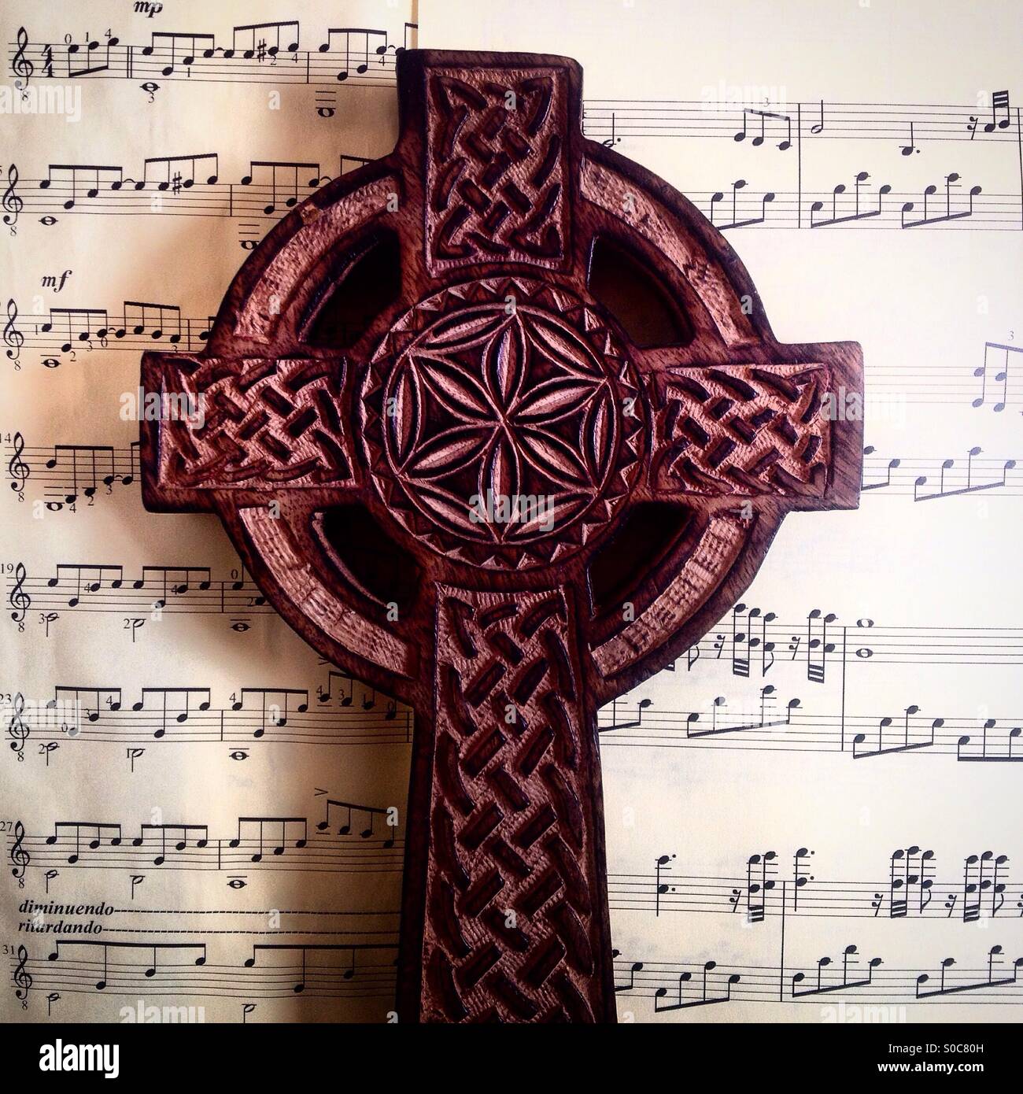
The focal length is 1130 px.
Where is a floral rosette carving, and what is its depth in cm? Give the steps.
Location: (501, 421)
Edges: (470, 283), (534, 563)
Size in the image = sqrt((534 - 470)**2 + (563 - 283)**2) = 287 px
Real size ~ 5.5 cm
Depth = focal length * real size / size in the image = 1130 * 5.5 / 287 = 21.7 cm
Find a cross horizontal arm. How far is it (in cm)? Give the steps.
Location: (244, 423)
Edges: (143, 421), (347, 430)
Size in the image = sqrt((347 - 143)**2 + (430 - 421)**2) = 204 px
Real size ~ 3.9 cm
Depth = focal length * real size / size in the image = 1130 * 3.9 / 204 = 21.6 cm
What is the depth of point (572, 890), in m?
0.216
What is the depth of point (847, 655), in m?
0.250
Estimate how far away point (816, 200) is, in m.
0.248
